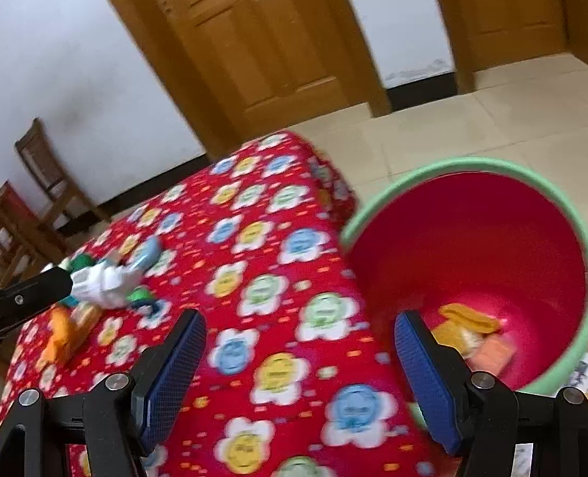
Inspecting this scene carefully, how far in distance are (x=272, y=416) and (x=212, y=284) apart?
139 mm

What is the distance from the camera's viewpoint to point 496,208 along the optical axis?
0.960 ft

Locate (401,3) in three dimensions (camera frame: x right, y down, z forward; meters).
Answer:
(0.439, -0.974, 1.073)

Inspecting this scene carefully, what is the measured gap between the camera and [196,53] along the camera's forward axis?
151.5 centimetres

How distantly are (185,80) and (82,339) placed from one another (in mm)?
1533

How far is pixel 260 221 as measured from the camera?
1.053 ft

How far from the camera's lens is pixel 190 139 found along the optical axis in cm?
168.8

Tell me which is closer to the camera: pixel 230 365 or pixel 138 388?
pixel 138 388

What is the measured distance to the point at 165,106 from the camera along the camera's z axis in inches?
60.74

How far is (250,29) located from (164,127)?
2.262 ft

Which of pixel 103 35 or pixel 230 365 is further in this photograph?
pixel 103 35

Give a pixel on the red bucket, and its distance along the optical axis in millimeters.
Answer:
(473, 231), 333 millimeters

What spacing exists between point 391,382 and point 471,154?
1.141m

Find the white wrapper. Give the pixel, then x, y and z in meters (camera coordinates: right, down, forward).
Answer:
(104, 280), at (-0.197, 0.045, 0.304)

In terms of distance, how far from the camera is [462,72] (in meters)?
1.259

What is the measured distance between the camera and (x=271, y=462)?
15.9 cm

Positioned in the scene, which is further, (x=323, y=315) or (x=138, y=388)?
(x=323, y=315)

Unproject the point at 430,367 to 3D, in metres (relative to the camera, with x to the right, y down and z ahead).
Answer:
(0.037, 0.036, 0.082)

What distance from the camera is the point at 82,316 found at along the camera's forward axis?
0.322m
